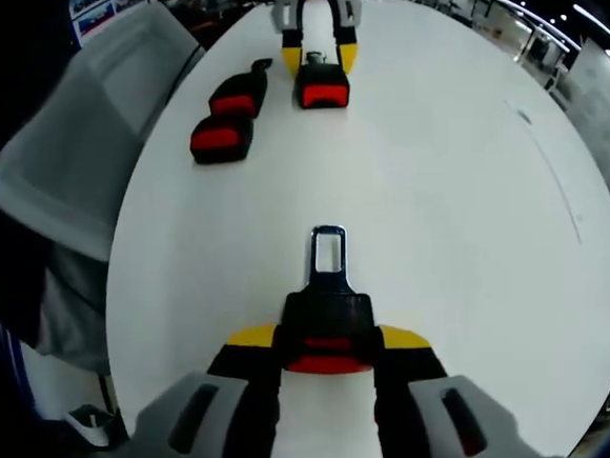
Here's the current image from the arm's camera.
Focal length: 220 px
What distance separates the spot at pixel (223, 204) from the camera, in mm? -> 161 mm, roughly.
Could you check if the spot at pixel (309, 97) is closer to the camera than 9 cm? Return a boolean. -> false
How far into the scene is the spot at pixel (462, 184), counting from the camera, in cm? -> Depth: 15.8 cm.
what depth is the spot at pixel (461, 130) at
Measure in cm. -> 18.7 cm or so.
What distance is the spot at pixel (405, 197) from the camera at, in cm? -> Depth: 15.5 cm.
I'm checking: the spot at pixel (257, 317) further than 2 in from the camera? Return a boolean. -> true
